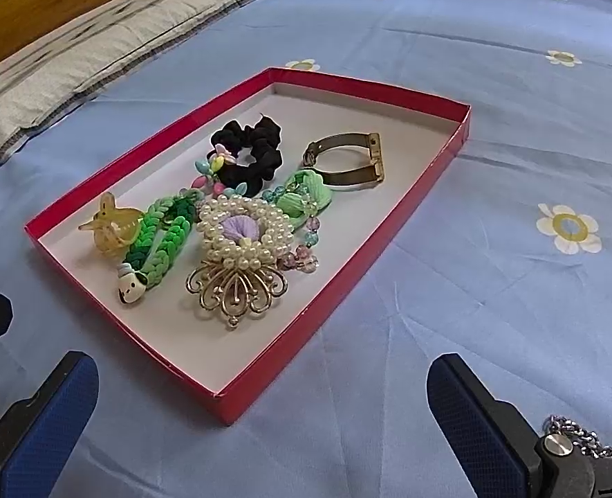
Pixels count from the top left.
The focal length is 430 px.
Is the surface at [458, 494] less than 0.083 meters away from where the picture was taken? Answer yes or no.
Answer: no
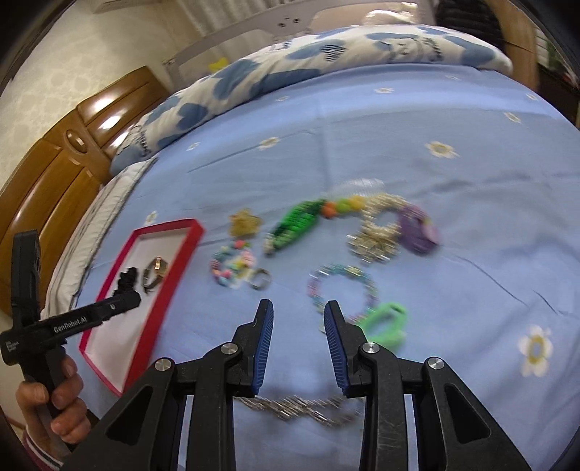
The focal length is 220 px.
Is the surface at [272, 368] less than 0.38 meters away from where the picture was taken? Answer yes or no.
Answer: yes
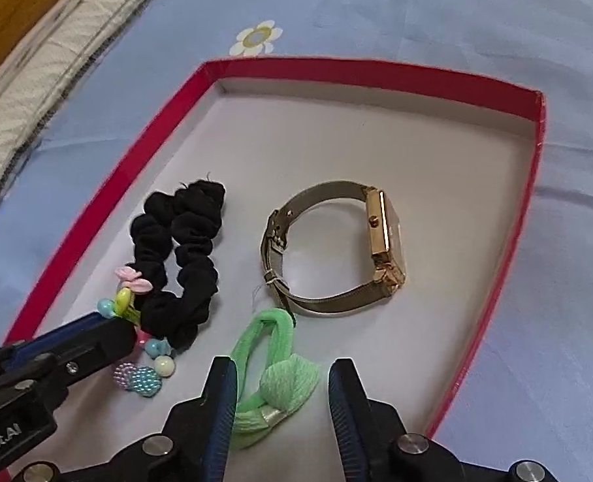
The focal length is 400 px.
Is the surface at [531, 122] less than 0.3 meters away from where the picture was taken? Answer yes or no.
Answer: yes
